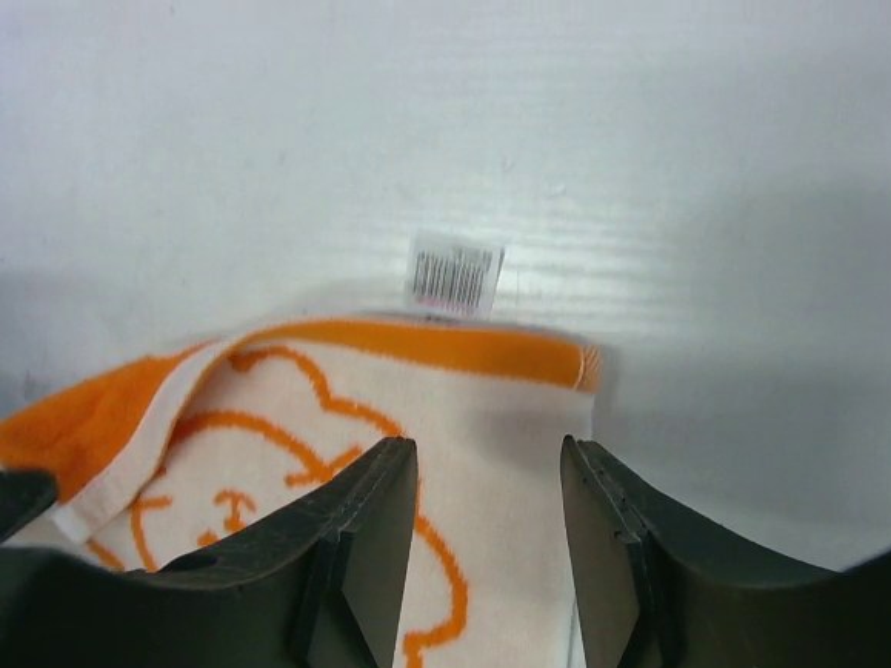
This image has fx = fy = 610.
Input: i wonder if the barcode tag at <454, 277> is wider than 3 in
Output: no
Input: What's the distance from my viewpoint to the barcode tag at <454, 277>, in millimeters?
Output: I'd say 189 mm.
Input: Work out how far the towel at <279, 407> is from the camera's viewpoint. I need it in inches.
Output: Around 8.5 in.
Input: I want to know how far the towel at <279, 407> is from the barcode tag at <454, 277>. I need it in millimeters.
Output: Best guess: 82 mm.
